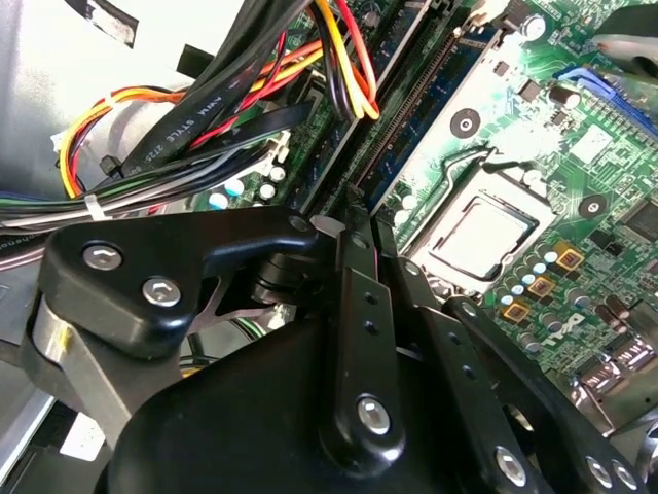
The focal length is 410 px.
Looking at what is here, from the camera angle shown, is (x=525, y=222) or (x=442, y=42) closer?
(x=442, y=42)

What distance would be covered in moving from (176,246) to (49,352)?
29mm

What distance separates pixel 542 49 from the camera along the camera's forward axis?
0.479 ft

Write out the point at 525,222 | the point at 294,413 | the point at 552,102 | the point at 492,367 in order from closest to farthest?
the point at 294,413
the point at 492,367
the point at 552,102
the point at 525,222

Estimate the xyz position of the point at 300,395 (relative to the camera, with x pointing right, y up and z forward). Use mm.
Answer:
(-5, -26, 70)

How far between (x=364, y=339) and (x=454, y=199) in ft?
0.36

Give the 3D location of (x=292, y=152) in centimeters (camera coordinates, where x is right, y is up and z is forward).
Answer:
(-1.4, 3.6, 16.0)

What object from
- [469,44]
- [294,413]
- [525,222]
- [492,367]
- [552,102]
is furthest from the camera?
[525,222]

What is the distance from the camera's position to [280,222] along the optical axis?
0.11 meters

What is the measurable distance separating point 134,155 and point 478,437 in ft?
0.34

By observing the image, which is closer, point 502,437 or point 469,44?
point 502,437

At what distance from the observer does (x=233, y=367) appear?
0.228 feet

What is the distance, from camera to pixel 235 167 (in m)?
0.12

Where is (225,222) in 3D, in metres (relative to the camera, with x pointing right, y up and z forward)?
(-0.024, 0.005, 0.098)

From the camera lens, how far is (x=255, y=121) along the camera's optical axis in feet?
0.37

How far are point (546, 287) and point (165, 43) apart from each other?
0.19 metres

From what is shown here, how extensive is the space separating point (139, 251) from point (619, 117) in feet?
0.59

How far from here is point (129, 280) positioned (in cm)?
6.9

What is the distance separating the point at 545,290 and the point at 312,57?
0.521 ft

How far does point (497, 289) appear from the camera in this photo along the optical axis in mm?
201

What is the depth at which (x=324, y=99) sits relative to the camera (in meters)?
0.15

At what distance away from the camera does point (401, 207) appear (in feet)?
0.58

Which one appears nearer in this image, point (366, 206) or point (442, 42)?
point (442, 42)
